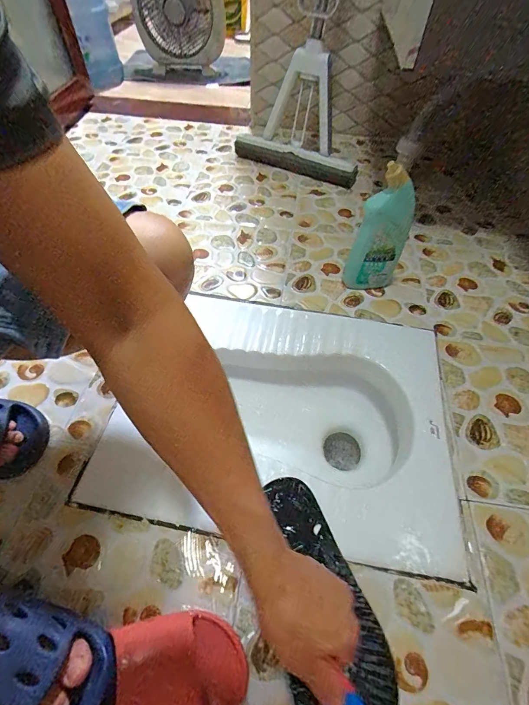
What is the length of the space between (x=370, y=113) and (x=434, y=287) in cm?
65.4

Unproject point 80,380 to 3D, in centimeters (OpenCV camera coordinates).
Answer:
(-31.1, 4.7, 57.3)

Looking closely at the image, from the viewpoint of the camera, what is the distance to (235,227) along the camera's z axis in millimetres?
851

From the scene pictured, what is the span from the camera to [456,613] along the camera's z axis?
0.403 metres

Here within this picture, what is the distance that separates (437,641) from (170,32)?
7.198 feet

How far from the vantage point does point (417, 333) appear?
66.2 centimetres

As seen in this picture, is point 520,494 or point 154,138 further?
point 154,138

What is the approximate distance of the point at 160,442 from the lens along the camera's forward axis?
0.270 m

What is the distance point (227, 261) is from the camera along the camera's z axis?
2.556 ft

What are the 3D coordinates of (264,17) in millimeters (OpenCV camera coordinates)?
(-1, -1016, 1035)

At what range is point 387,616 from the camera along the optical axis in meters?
0.402

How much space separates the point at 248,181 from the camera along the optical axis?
3.230 feet

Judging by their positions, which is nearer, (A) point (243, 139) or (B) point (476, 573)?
(B) point (476, 573)

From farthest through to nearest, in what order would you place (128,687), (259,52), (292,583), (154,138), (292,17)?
1. (154,138)
2. (259,52)
3. (292,17)
4. (128,687)
5. (292,583)

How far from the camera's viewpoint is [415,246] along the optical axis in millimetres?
824

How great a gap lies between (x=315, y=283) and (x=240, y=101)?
1053 millimetres

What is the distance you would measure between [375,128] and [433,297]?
66.7 centimetres

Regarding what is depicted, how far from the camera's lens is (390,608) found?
406 mm

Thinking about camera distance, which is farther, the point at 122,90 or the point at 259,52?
the point at 122,90

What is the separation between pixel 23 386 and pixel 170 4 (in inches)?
73.87

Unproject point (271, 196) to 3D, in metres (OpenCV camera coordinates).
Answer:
(0.020, -0.431, 0.943)

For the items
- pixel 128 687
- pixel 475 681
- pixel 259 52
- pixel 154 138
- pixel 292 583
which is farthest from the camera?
pixel 154 138

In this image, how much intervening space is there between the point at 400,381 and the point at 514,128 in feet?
1.646
